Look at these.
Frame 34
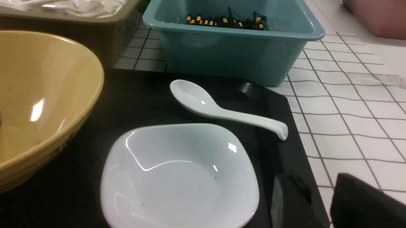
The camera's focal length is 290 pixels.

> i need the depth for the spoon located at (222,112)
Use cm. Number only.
33.8
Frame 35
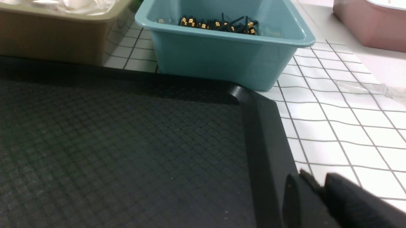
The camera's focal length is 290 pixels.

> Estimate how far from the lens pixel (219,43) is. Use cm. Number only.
36.9
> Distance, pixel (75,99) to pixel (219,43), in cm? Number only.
19.5
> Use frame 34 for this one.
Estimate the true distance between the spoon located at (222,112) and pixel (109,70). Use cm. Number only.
18.7
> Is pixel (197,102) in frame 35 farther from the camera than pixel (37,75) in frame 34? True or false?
True.
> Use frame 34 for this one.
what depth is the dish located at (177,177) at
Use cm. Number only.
27.8
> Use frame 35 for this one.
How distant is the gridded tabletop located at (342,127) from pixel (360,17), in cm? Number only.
40.4
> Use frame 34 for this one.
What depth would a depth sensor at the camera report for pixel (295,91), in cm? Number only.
42.3
